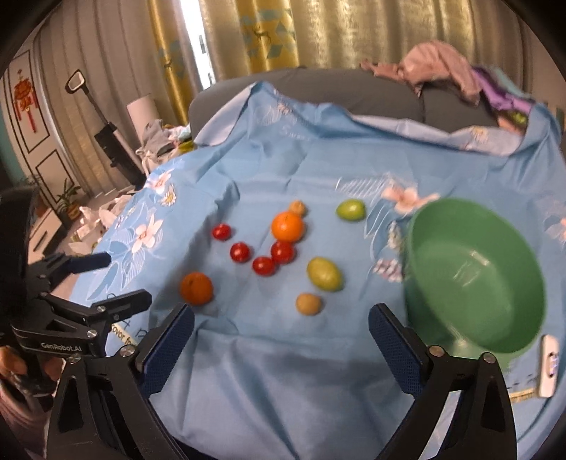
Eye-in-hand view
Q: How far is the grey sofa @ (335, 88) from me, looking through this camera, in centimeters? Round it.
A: Approximately 49 centimeters.
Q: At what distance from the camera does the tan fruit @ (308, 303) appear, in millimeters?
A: Approximately 222 millimeters.
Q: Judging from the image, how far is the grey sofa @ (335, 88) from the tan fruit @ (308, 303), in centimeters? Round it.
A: Approximately 58 centimeters.
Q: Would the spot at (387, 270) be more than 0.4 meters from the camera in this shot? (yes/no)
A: No.
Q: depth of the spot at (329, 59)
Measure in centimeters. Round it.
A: Approximately 71 centimeters.
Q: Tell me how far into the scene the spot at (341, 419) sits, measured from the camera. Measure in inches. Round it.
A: Approximately 6 inches.
